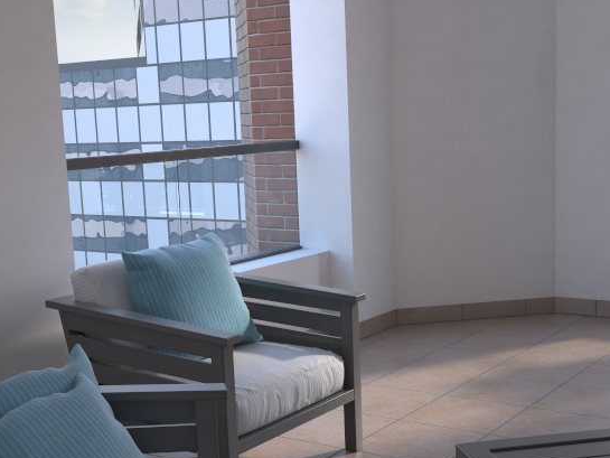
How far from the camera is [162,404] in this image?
7.93ft

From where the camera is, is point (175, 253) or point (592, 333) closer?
point (175, 253)

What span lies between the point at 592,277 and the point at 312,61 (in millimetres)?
2069

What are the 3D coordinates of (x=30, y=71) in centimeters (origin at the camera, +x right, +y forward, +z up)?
(-97, 358, 56)

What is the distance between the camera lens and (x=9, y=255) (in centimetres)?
352

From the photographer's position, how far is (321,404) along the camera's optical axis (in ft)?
11.3

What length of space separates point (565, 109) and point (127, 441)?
14.0ft

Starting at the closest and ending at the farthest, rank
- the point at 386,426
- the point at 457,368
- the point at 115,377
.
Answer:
the point at 115,377 → the point at 386,426 → the point at 457,368

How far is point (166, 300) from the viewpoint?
340cm

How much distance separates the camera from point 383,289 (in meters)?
5.65

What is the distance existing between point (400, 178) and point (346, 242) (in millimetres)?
576

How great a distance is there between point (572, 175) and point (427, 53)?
1115mm

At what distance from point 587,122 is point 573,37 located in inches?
19.2

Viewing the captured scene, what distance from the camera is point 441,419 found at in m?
4.00

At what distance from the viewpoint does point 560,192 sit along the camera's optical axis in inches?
231

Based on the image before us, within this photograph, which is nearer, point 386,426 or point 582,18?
point 386,426

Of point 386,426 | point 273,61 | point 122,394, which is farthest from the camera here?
point 273,61

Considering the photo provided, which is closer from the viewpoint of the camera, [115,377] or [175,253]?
[115,377]

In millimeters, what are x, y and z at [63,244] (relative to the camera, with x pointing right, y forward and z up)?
(-901, 3716, -60)

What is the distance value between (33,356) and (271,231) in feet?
6.45

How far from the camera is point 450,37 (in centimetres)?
566

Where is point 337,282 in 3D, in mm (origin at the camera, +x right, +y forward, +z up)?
(179, 5450, -297)

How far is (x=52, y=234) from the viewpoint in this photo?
12.0 feet
